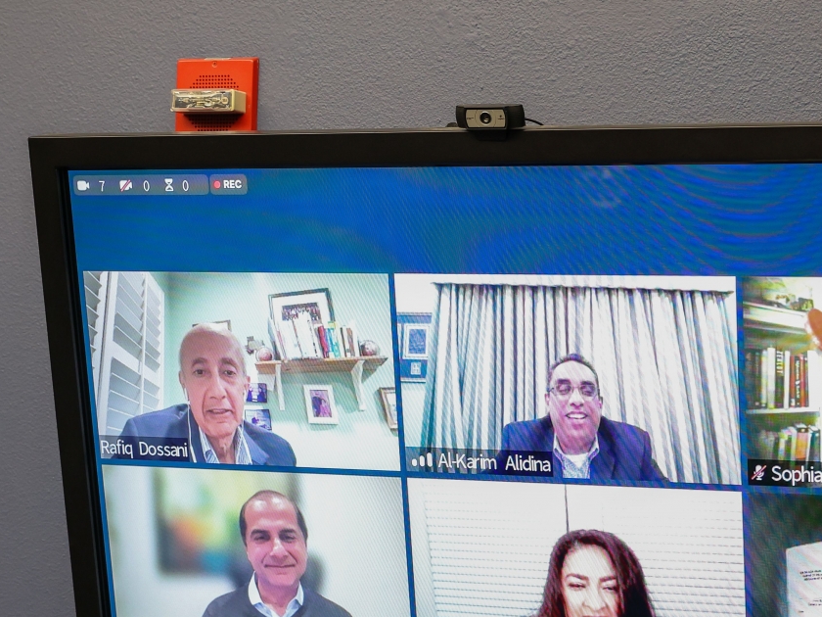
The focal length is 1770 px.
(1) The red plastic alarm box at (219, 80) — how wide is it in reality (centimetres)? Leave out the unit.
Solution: 11.5
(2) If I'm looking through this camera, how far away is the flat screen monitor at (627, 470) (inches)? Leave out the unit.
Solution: 90.6
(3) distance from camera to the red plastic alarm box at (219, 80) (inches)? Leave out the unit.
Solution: 97.8
